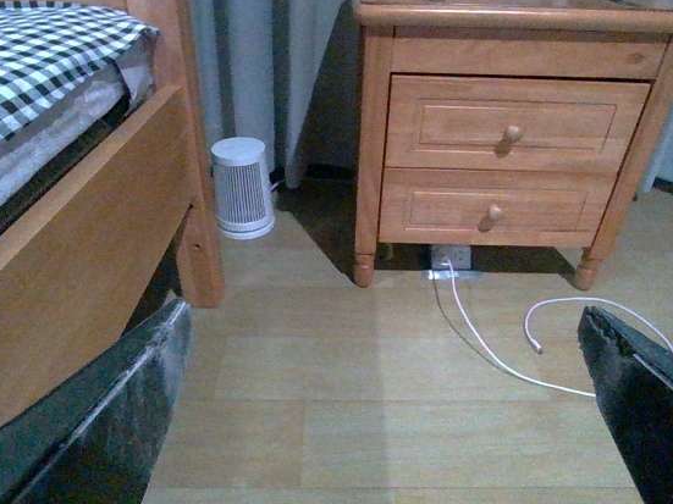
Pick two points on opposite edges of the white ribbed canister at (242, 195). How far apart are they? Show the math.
True size ≈ 21.7 cm
Endpoints: (234, 138), (248, 238)
Size in the image = √((248 − 234)² + (238 − 138)²) = 101 px
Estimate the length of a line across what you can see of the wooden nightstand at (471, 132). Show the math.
True size ≈ 45.3 cm
Endpoints: (361, 131), (658, 134)
Size in the image = √((658 − 361)² + (134 − 131)²) = 297 px
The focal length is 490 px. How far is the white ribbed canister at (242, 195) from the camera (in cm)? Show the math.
Distance from the camera = focal length × true size / size in the image = 490 × 21.7 / 101 = 105.3 cm
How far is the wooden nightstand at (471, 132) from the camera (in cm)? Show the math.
Distance from the camera = focal length × true size / size in the image = 490 × 45.3 / 297 = 74.7 cm
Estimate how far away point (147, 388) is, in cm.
7.9
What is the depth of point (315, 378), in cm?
74.8
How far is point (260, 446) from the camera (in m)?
0.65
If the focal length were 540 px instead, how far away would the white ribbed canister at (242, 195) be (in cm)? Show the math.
Distance from the camera = focal length × true size / size in the image = 540 × 21.7 / 101 = 116.0 cm
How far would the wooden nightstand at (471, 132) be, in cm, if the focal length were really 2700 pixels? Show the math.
Distance from the camera = focal length × true size / size in the image = 2700 × 45.3 / 297 = 411.8 cm
